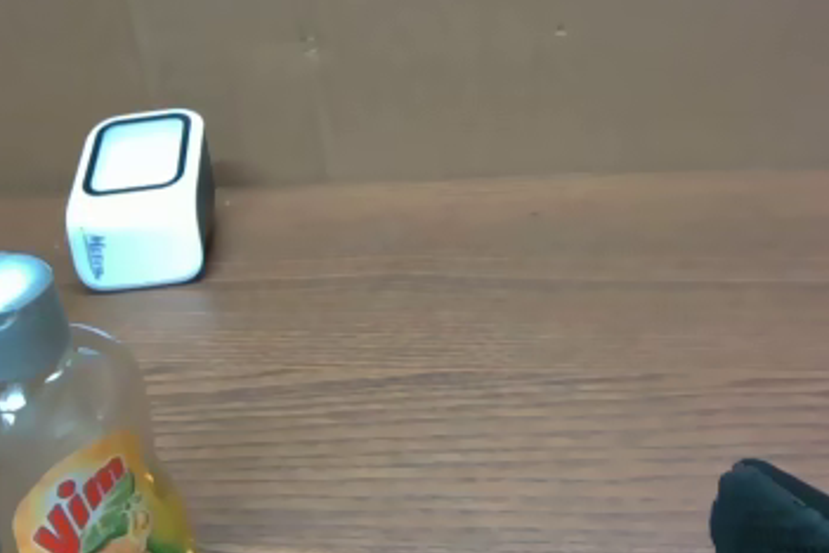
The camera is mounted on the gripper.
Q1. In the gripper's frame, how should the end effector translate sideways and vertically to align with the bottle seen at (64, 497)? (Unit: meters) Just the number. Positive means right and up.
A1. -0.083, -0.095

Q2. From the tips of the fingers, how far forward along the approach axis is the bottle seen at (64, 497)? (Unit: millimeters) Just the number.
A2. 94

